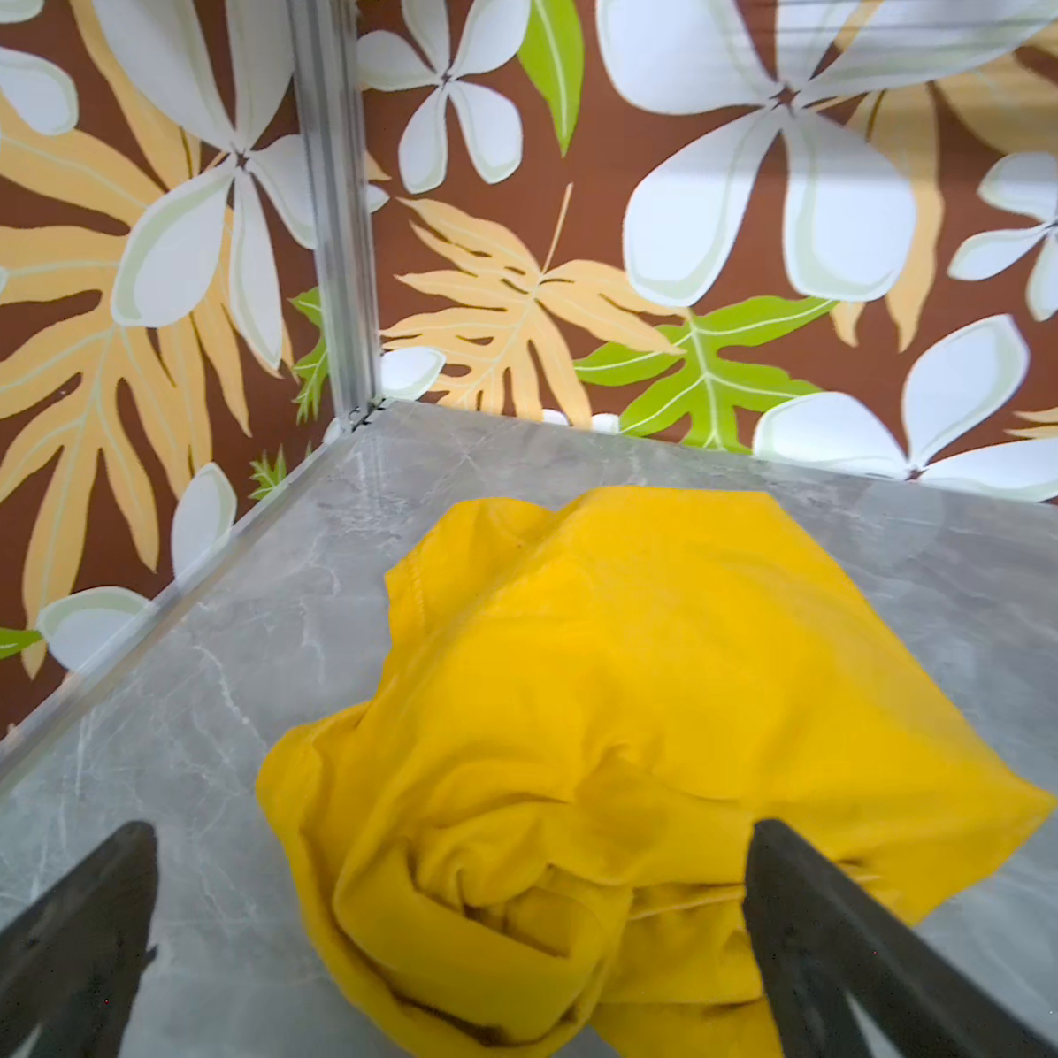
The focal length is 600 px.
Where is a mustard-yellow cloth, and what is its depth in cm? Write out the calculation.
Location: (651, 679)
Edge pixels: (370, 1015), (844, 576)
Apparent size = sqrt((844 - 370)**2 + (1015 - 576)**2) = 646 px
Actual size ~ 26.5 cm
Distance = focal length * actual size / apparent size = 600 * 26.5 / 646 = 24.6 cm
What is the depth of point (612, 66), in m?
0.40
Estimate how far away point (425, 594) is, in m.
0.32
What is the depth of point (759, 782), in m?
0.22
